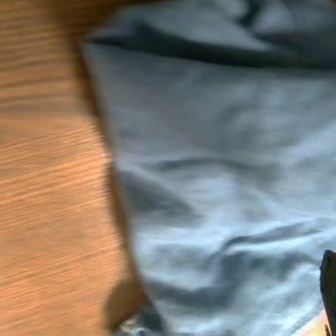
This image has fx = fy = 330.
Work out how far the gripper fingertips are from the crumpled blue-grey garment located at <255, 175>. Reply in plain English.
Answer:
From the end effector fingertips to the crumpled blue-grey garment located at <255, 175> it is 73 millimeters.
